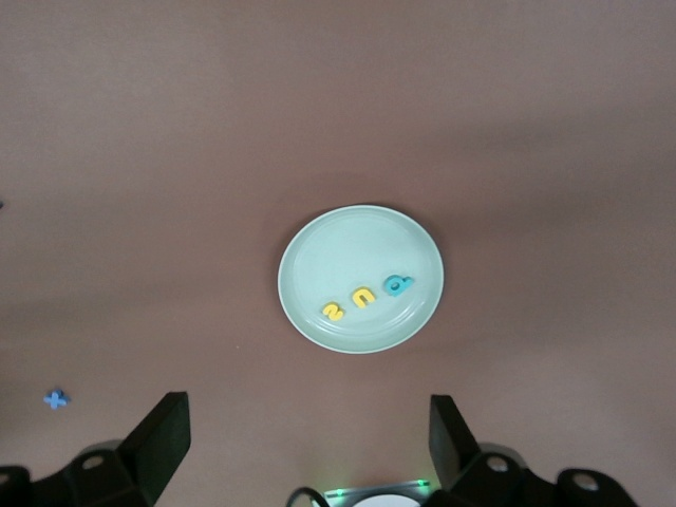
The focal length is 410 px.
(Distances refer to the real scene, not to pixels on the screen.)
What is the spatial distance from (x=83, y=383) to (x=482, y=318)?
55.4cm

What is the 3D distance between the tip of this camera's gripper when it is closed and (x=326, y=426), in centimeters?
48.5

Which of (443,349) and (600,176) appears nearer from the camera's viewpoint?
(600,176)

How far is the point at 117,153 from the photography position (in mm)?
446

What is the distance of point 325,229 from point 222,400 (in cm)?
30.1

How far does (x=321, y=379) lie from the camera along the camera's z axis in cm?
57.4

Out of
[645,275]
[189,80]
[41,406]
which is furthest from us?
[41,406]

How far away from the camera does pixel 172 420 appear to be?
0.135 m

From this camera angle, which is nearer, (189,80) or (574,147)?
(189,80)

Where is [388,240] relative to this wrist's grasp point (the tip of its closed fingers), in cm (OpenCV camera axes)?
(6.8, -7.8, 32.6)

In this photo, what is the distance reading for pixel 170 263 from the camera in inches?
19.63

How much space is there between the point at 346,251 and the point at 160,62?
0.931 ft

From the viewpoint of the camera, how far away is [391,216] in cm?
46.8

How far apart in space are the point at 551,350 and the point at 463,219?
239 millimetres

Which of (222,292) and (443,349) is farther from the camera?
(443,349)

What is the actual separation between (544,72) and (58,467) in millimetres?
852

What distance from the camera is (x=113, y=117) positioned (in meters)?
0.432

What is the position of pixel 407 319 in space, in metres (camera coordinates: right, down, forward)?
(0.085, 0.082, 0.523)

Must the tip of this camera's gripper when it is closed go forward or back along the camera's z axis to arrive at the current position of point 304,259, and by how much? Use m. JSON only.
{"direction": "forward", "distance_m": 0.332}

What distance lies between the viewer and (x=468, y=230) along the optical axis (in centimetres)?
49.2

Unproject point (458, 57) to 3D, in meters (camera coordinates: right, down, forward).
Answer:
(0.122, -0.204, 0.419)

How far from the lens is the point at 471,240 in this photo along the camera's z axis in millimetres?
497

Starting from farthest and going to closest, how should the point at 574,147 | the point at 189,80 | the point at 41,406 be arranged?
the point at 41,406
the point at 574,147
the point at 189,80

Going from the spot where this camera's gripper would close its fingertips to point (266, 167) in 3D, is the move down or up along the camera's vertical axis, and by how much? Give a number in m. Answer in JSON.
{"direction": "up", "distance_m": 0.158}

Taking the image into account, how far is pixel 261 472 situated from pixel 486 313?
0.428 metres

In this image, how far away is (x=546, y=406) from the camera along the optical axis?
0.603 meters

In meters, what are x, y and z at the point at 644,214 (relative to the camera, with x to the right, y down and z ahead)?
(0.367, -0.049, 0.488)
